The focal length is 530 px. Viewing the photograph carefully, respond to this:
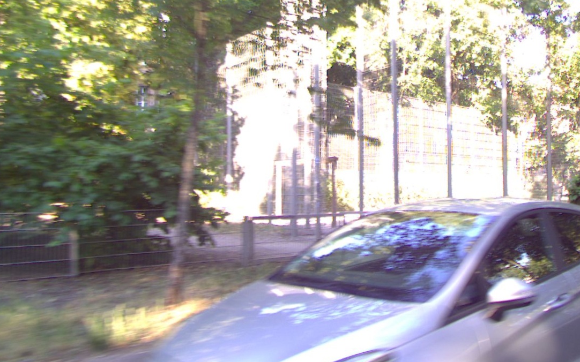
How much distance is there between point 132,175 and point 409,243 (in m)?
4.98

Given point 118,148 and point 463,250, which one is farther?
point 118,148

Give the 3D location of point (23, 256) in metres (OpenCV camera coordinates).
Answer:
(-3.72, 1.02, 8.07)

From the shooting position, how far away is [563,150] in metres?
16.2

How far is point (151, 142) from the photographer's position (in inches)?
318

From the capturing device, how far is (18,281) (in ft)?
23.0

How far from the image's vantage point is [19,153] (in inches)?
291

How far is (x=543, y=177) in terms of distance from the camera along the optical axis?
15.5 metres

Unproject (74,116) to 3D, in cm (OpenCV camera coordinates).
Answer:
(-323, -95, 859)

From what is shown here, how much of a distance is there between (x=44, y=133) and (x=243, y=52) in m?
5.05

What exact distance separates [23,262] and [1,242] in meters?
1.27

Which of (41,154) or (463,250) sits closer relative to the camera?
(463,250)

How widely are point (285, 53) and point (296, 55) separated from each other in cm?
16

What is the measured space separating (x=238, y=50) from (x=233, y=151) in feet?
58.2

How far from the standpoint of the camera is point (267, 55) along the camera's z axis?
679cm

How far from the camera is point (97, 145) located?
26.0 feet

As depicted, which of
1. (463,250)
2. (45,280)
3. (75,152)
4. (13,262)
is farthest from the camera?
(75,152)

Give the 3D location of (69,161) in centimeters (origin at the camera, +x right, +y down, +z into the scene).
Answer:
(-297, -25, 774)

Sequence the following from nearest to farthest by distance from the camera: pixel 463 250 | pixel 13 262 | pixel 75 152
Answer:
1. pixel 463 250
2. pixel 13 262
3. pixel 75 152

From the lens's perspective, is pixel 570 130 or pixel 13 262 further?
pixel 570 130

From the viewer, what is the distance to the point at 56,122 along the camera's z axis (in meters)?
8.65

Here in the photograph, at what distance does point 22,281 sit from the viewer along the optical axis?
7077 mm

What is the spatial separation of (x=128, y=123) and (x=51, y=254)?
225 centimetres
